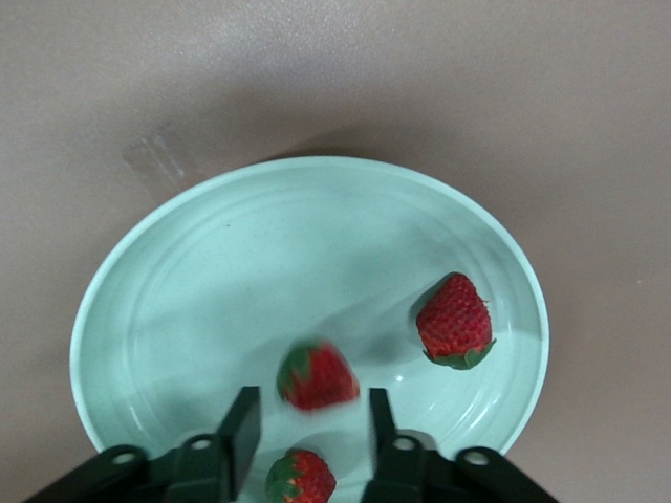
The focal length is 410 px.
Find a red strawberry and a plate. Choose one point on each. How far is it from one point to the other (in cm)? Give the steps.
Red strawberry: pixel (453, 322), depth ≈ 16.9 cm
Plate: pixel (274, 254), depth ≈ 16.9 cm
Gap across the image ≈ 8.0 cm
Depth gap = 16.9 − 16.9 = 0.0 cm
Distance = √(gap across the image² + depth gap²) = √(8.0² + 0.0²) = 8.0 cm
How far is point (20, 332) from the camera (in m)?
0.176
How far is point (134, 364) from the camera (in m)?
0.171
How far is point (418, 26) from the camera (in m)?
0.147
